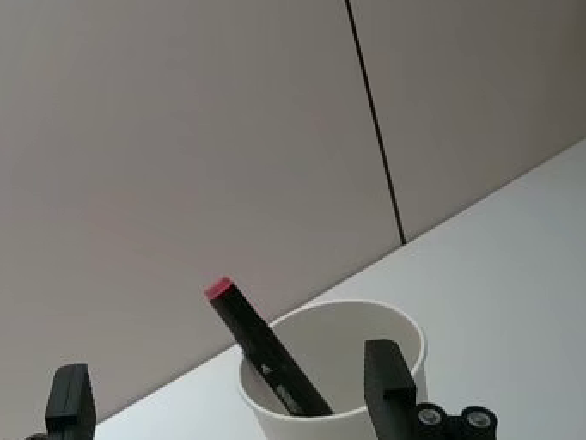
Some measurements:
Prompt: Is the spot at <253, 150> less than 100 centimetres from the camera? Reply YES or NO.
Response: YES

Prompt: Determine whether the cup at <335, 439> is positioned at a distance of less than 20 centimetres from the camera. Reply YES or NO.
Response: NO

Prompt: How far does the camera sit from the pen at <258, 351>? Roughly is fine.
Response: ~33 centimetres

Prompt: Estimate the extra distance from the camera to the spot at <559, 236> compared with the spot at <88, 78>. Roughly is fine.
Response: ~15 centimetres

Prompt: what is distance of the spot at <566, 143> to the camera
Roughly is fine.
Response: ~72 centimetres

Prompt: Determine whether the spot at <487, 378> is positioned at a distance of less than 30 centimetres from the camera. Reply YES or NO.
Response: NO

